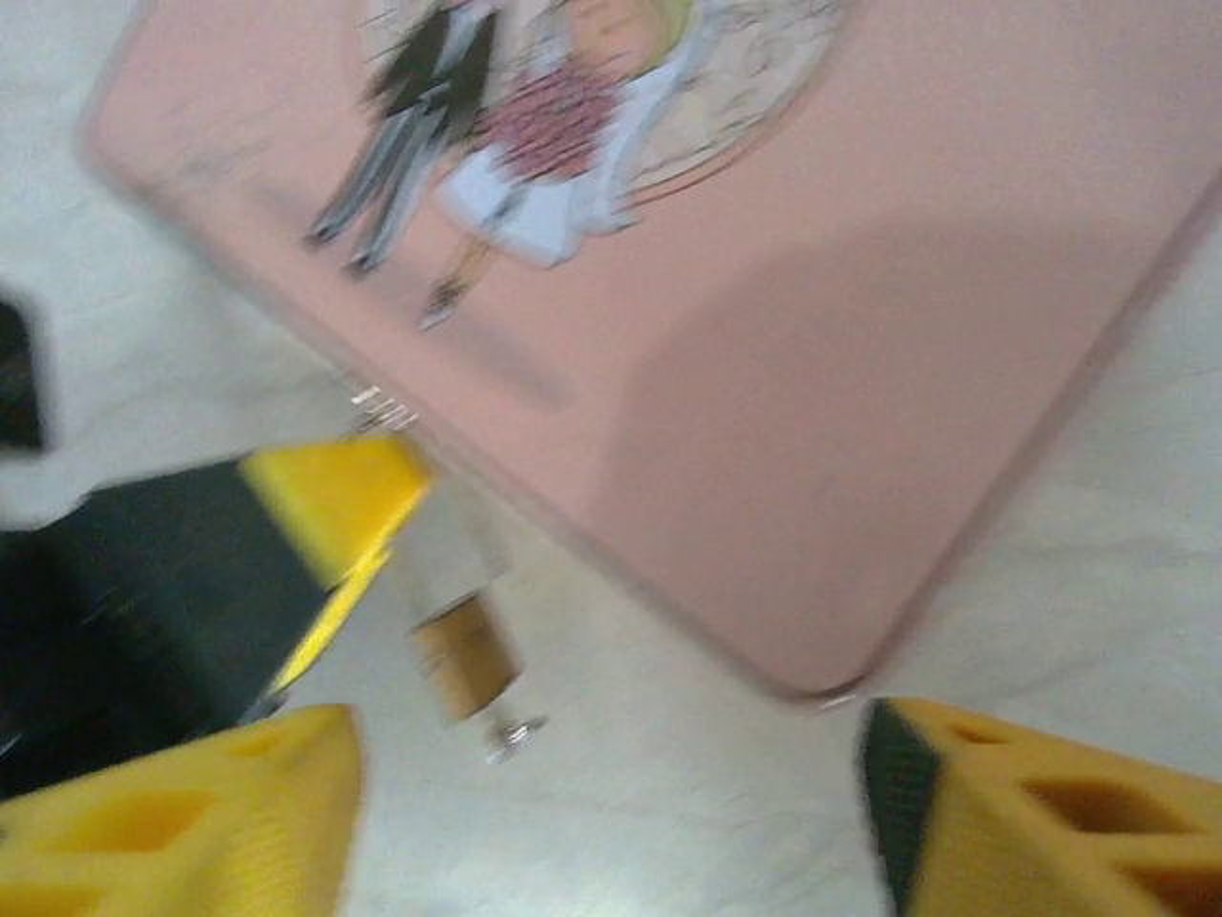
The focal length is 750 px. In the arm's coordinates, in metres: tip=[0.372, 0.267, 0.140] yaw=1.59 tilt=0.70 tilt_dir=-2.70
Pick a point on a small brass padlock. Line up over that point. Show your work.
Small brass padlock: pixel (464, 654)
Going straight down, the gripper lands at: (758, 655)
Offset right in the picture ≈ -0.068 m
Offset up in the picture ≈ 0.003 m
Picture right, in the arm's axes = (cos(yaw), sin(yaw)) = (cos(1.59), sin(1.59)) = (-0.019, 1.000)
Picture up, in the arm's axes = (-sin(yaw), cos(yaw)) = (-1.000, -0.019)
Move = offset right × picture right + offset up × picture up = -0.068 × (-0.019, 1.000) + 0.003 × (-1.000, -0.019) = (-0.002, -0.068) m
Goal = tip + move = (0.372, 0.267) + (-0.002, -0.068) = (0.370, 0.199) m
Distance to move = √((-0.002)² + (-0.068)²) = 0.068 m
Lined up before the move (within 0.02 m)? 0.068 ≥ 0.02, so no
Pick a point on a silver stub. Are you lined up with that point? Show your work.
Silver stub: pixel (512, 732)
Going straight down, the gripper lands at: (758, 655)
Offset right in the picture ≈ -0.076 m
Offset up in the picture ≈ -0.025 m
Picture right, in the arm's axes = (cos(yaw), sin(yaw)) = (cos(1.59), sin(1.59)) = (-0.019, 1.000)
Picture up, in the arm's axes = (-sin(yaw), cos(yaw)) = (-1.000, -0.019)
Move = offset right × picture right + offset up × picture up = -0.076 × (-0.019, 1.000) + (-0.025) × (-1.000, -0.019) = (0.026, -0.076) m
Goal = tip + move = (0.372, 0.267) + (0.026, -0.076) = (0.398, 0.191) m
Distance to move = √(0.026² + (-0.076)²) = 0.080 m
Lined up (within 0.02 m)? 0.080 ≥ 0.02, so no
